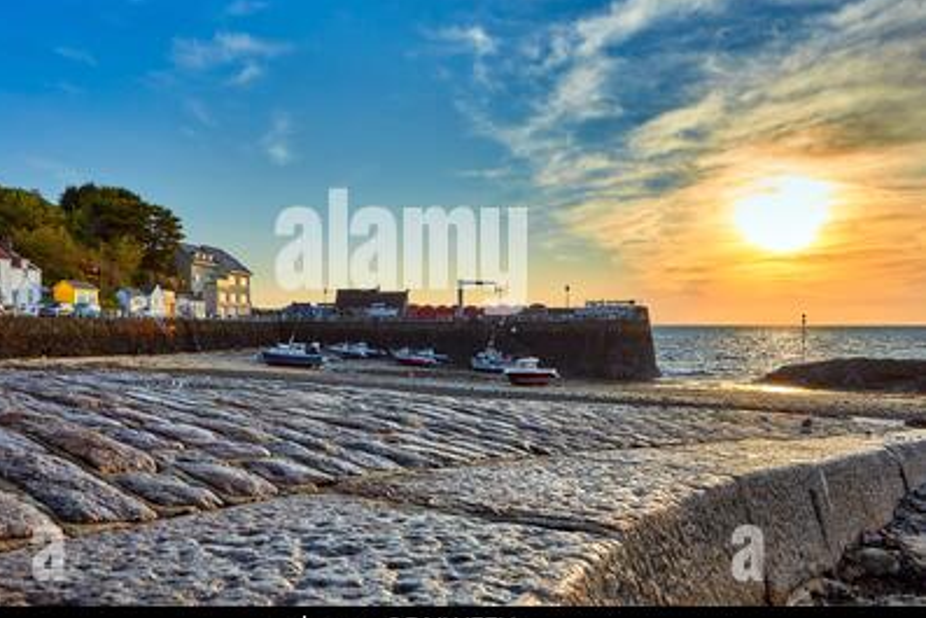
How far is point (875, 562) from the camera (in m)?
4.895
